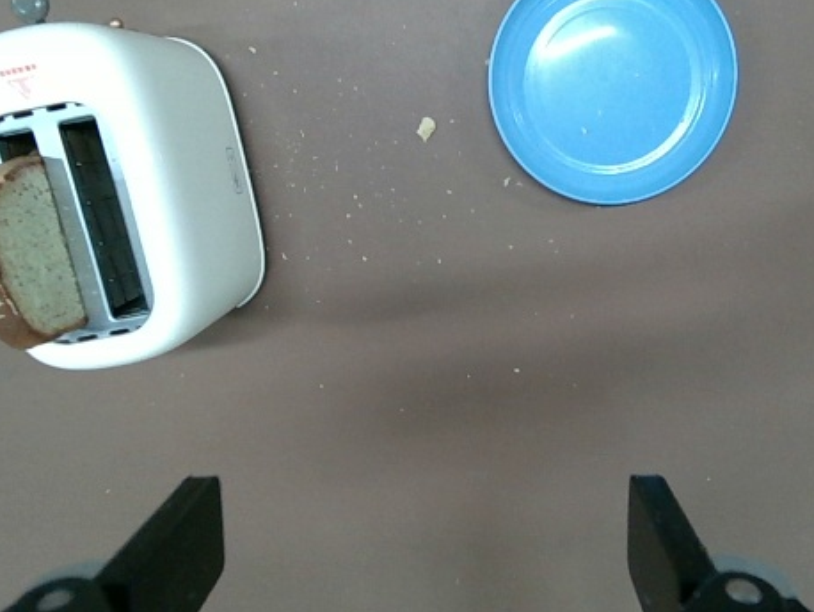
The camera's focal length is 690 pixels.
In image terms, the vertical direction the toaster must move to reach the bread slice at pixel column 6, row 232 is down.
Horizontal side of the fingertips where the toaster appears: left
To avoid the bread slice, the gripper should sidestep right.
